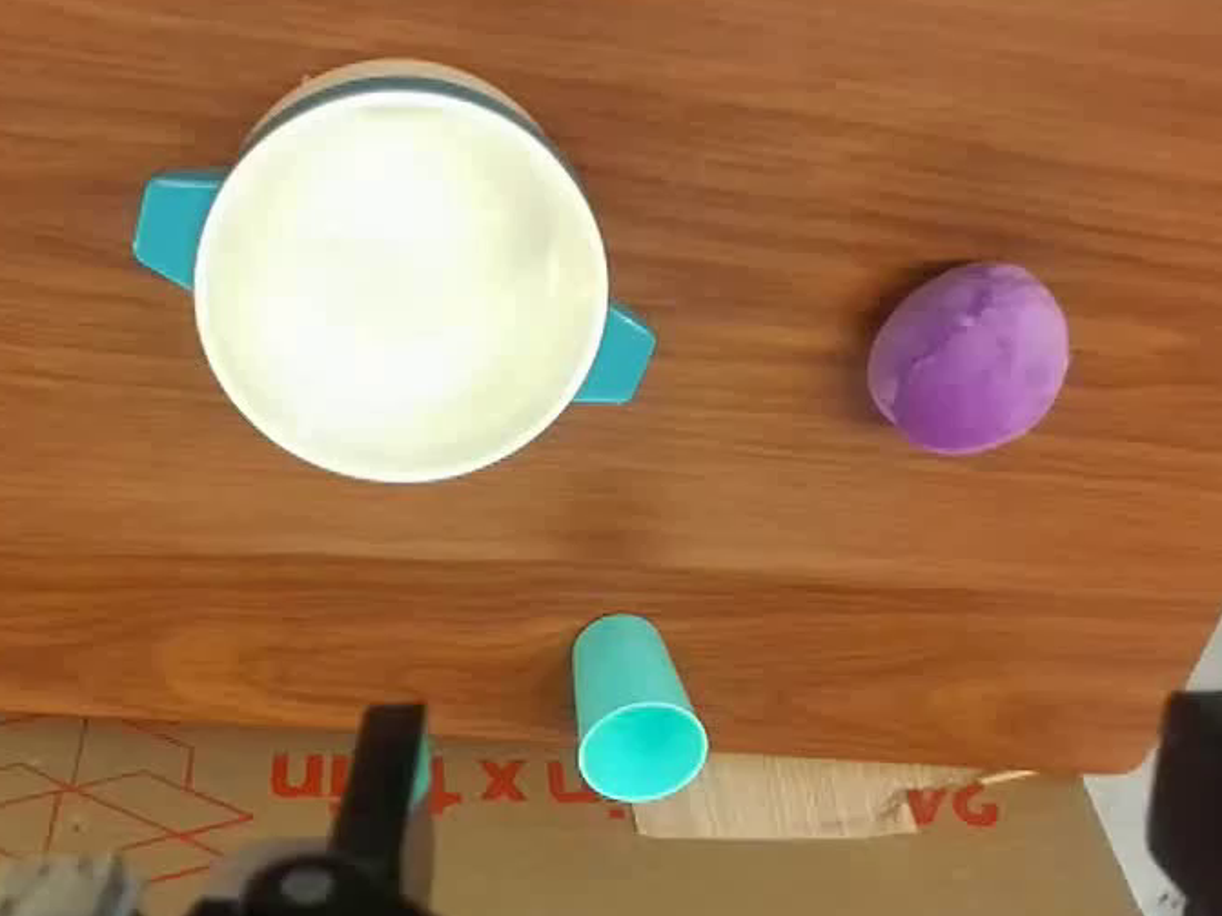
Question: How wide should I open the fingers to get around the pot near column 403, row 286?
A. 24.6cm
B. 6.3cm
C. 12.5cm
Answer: C. 12.5cm

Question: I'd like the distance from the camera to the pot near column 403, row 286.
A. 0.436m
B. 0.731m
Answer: A. 0.436m

